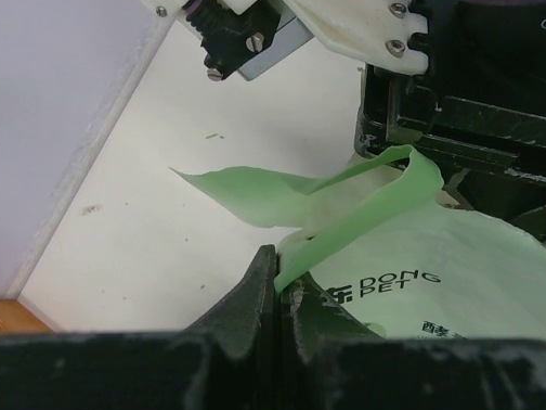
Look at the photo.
sensor-to-spot at pixel (x=261, y=77) distance: 0.48 m
d(the spot at pixel (x=261, y=77), the spot at pixel (x=334, y=8)): 0.37 m
depth of the spot at pixel (x=233, y=247): 0.46 m
depth to the spot at pixel (x=212, y=159): 0.49 m
the spot at pixel (x=74, y=283) depth estimate: 0.53 m
spatial distance the spot at pixel (x=74, y=283) to the spot at pixel (x=85, y=216): 0.08 m
